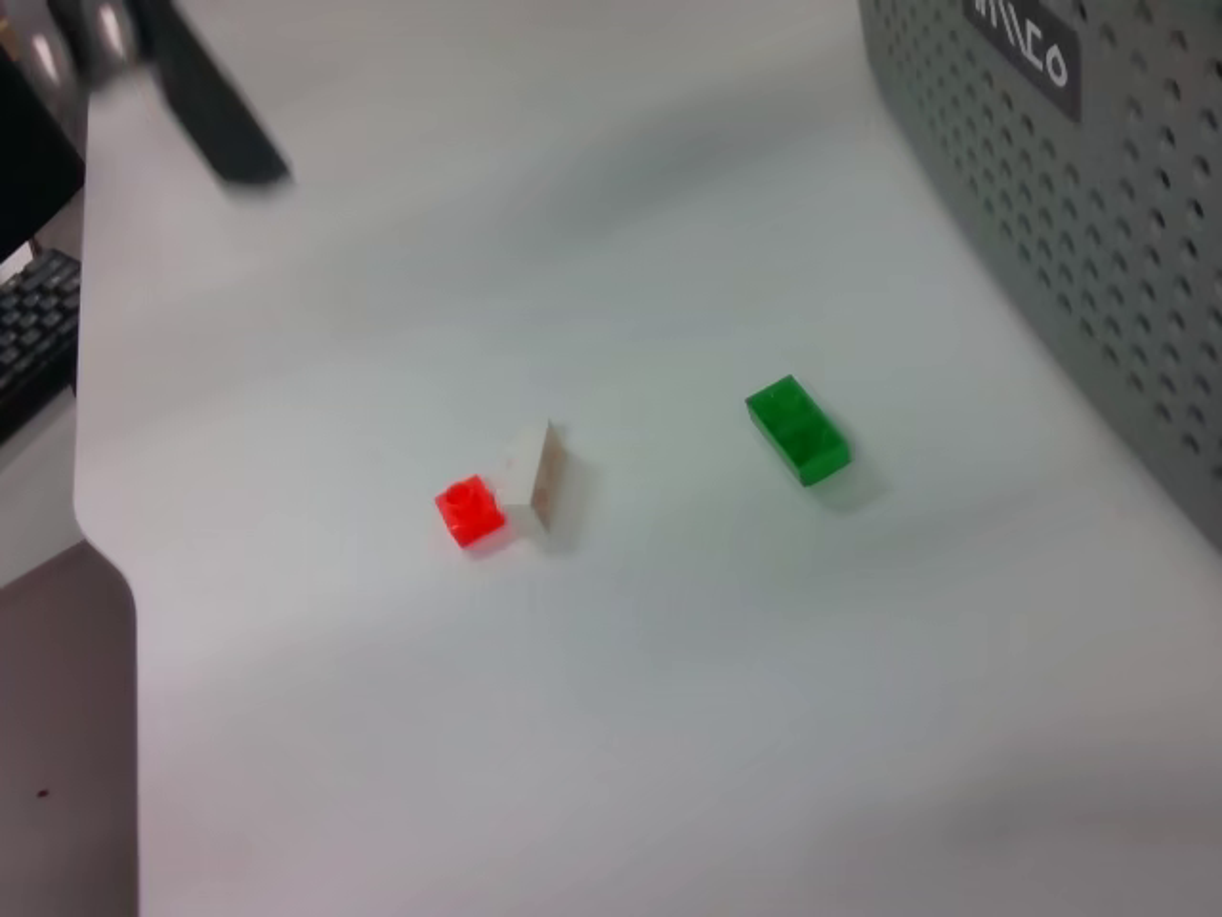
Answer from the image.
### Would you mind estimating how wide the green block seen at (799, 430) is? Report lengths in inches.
0.6 inches.

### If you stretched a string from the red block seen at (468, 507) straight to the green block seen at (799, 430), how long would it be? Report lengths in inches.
3.9 inches.

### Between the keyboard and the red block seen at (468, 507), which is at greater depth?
The keyboard.

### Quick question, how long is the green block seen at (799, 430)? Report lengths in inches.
1.2 inches.

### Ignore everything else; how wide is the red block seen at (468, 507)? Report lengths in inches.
0.6 inches.

